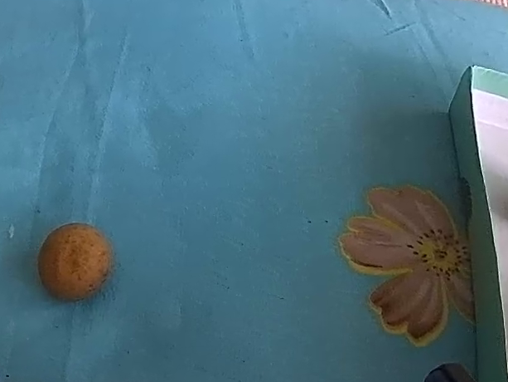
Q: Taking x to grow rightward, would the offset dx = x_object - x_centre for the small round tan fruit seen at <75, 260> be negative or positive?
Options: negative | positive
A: negative
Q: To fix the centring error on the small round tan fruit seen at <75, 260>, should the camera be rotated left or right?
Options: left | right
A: left
